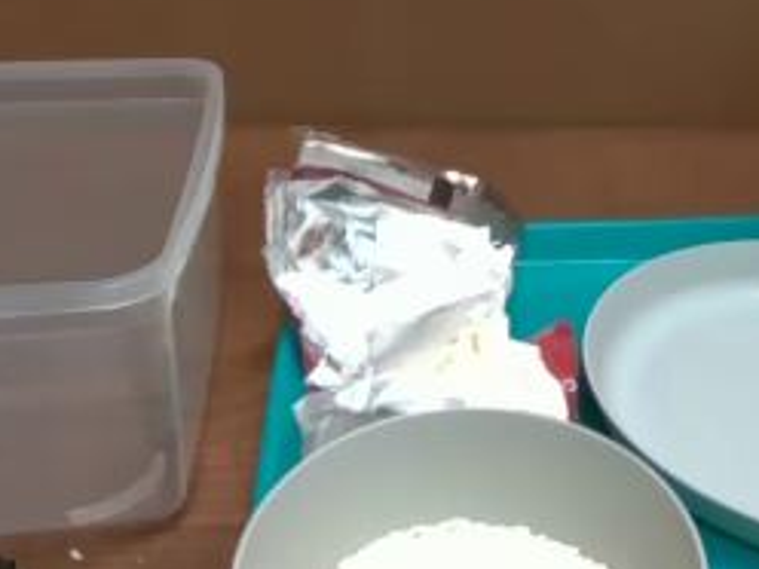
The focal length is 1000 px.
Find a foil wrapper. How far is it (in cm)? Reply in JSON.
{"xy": [393, 237], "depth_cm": 38.8}
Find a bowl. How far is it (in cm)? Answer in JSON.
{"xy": [482, 466], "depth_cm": 30.3}
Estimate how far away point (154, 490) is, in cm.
31.8
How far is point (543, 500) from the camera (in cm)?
30.1
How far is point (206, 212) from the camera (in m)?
0.320
